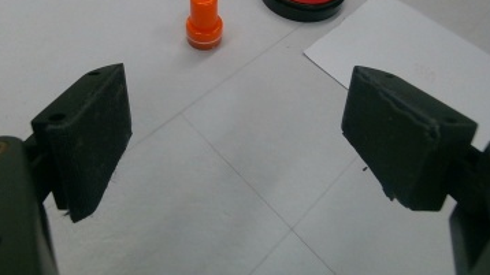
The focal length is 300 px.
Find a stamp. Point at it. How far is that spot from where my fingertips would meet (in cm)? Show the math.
Where the fingertips would meet: pixel (230, 98), depth ≈ 10.8 cm
Stamp: pixel (203, 19), depth ≈ 19.5 cm
Ahead = object depth - fingertip depth = 19.5 - 10.8 = 8.7 cm
Right of the fingertips ≈ -1.4 cm
Down from the fingertips ≈ -5.5 cm
Total distance = √(ahead² + right² + down²) = √(8.7² + (-1.4)² + (-5.5)²) = 10.4 cm
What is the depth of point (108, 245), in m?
0.143
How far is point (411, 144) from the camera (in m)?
0.076
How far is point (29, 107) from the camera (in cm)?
18.1
